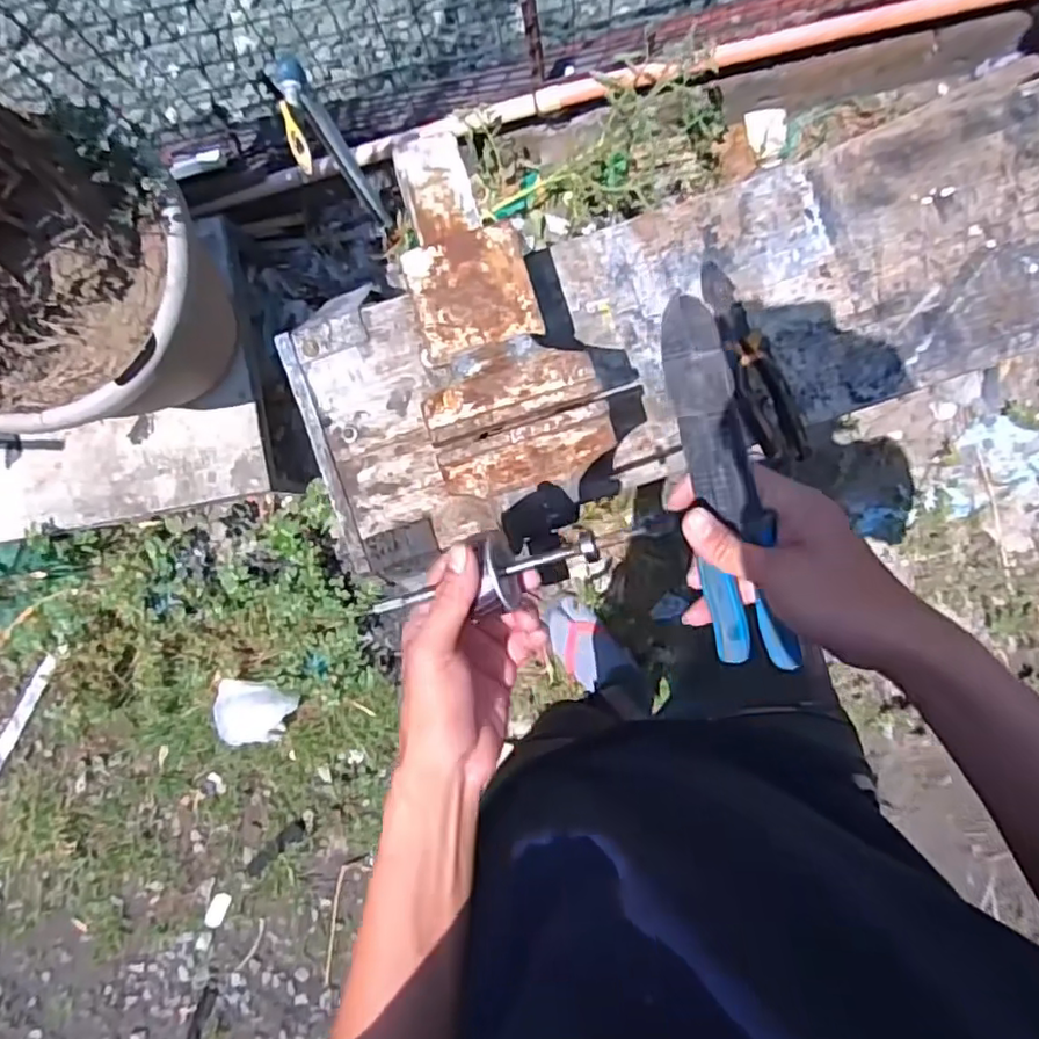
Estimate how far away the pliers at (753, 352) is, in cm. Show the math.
Opposite edges: (709, 261), (790, 461)
Physical span across the line of sight ≈ 23.6 cm
Span in pixels = √((790 - 709)² + (461 - 261)²) = 216 px
Focal length ≈ 690 px
Depth = focal length · physical span / span in pixels = 690 · 23.6 / 216 = 75.4 cm
